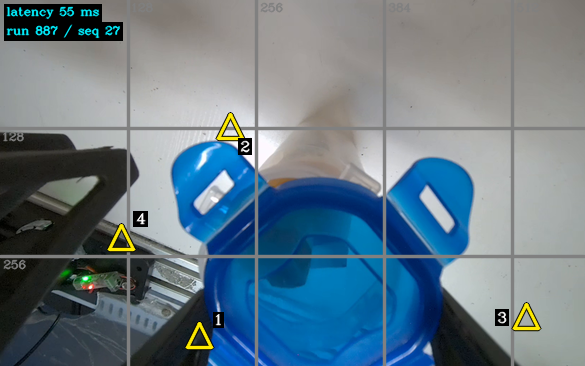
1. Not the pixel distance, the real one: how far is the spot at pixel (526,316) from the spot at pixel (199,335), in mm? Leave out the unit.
355
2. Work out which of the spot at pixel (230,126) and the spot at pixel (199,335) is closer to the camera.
spot at pixel (199,335)
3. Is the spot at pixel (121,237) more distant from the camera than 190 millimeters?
Yes.
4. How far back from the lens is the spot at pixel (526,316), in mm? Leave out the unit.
257
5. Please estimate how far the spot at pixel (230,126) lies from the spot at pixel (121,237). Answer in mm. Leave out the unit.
173
